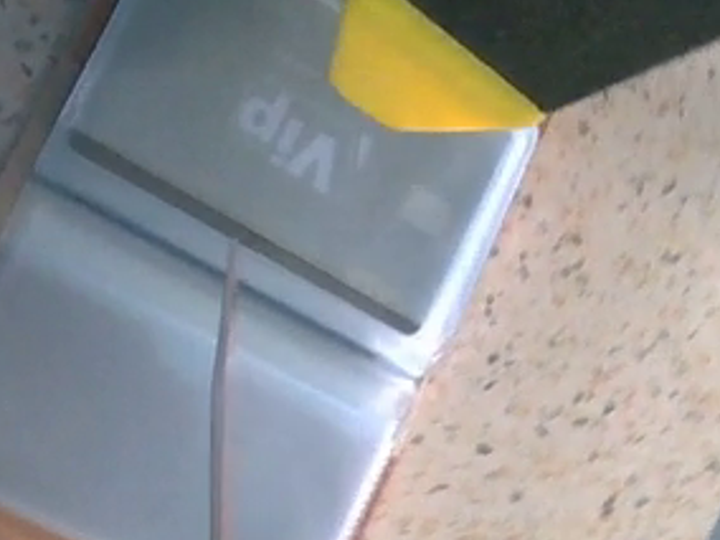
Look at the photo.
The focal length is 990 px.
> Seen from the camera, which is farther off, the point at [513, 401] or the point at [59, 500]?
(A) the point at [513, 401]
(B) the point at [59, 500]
A
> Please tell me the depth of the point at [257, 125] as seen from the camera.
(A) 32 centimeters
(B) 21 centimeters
B
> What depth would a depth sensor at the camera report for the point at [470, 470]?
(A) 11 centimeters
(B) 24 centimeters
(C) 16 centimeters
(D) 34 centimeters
B
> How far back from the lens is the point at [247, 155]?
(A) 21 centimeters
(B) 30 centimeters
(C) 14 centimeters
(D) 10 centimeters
A
